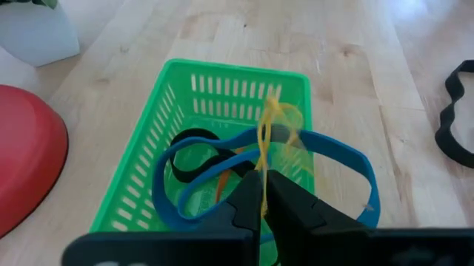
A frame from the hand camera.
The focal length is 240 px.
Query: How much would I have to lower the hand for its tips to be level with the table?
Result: Roughly 3.2 inches
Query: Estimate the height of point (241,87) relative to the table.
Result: Roughly 1.6 inches
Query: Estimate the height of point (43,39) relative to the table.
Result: Roughly 1.2 inches
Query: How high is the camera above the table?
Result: Roughly 7.2 inches
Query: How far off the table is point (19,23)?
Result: Roughly 2.1 inches
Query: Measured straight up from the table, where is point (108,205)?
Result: Roughly 2.2 inches
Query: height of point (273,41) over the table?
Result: Roughly 0.0 inches
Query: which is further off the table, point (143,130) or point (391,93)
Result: Point (143,130)
